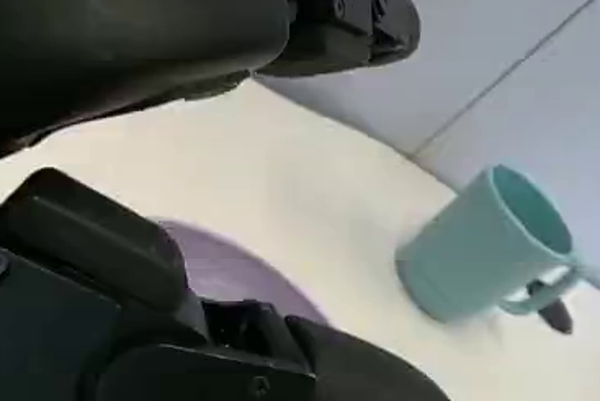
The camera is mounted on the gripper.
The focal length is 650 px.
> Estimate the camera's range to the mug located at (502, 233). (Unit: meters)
Roughly 0.41 meters.
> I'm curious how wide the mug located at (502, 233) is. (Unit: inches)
Roughly 5 inches.
